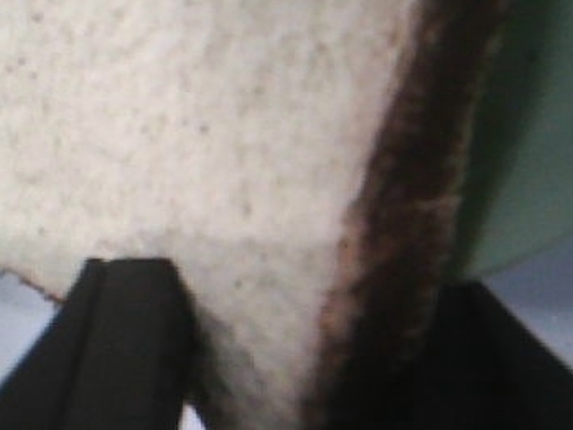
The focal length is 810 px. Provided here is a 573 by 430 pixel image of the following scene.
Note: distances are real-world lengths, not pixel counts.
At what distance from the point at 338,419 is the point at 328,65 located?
1.63 inches

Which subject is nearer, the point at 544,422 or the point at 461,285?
the point at 544,422

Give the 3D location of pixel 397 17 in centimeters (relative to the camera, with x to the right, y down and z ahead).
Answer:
(1.1, -1.9, 7.7)

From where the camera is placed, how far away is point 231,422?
107 millimetres

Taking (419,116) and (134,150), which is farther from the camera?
(134,150)

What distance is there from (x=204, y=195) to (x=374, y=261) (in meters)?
0.024

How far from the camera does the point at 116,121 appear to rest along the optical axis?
0.109 meters

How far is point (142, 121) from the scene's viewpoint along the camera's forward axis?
105 mm

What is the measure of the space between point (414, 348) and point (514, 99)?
0.035m

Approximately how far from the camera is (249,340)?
100 mm

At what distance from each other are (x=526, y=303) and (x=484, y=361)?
4.6 centimetres

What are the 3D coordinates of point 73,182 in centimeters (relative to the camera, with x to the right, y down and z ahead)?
(-3.2, -0.5, 12.1)

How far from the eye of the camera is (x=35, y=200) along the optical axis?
130 millimetres

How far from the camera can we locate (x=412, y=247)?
8.7 centimetres

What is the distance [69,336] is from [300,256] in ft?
0.092

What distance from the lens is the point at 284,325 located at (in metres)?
0.096

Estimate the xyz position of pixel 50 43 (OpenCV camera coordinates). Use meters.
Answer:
(-0.034, -0.025, 0.115)

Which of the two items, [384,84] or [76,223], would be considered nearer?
[384,84]

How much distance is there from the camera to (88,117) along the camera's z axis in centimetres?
11.4

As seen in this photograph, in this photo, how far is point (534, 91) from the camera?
4.02 inches

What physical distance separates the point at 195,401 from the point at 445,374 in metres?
0.038
